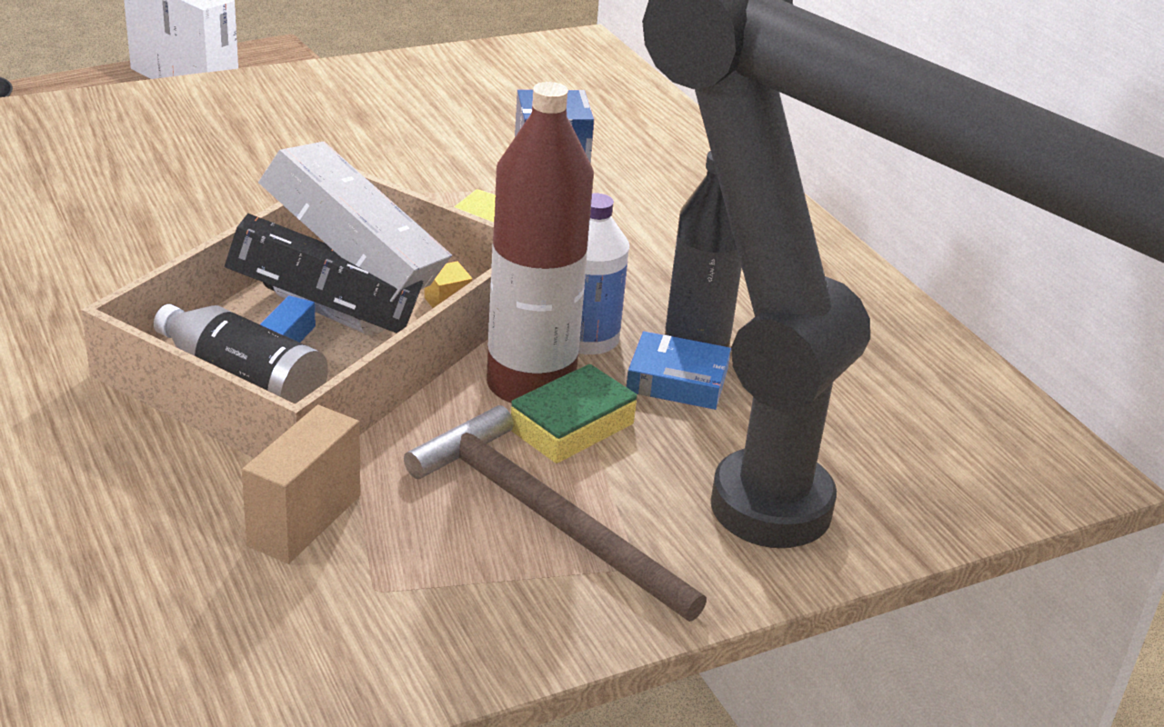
The estimated depth of the box at pixel column 678, row 370 from the camera is 4.9 feet.
The sponge at pixel column 573, row 413 has a depth from the camera of 4.6 feet.
From the viewpoint of this photo, the point at column 102, row 174 is 5.9 feet away.
Between the point at column 790, row 7 and the point at column 479, row 254, the more distant from the lens is the point at column 479, row 254.
Of the point at column 168, row 287 and the point at column 414, row 84, the camera is closer to the point at column 168, row 287.
The straight-line distance between the sponge at pixel column 573, row 413 and the box at pixel column 678, row 370 is 0.5 feet.
The straight-line distance between the point at column 168, row 287 and the point at column 102, row 174 is 1.2 feet.
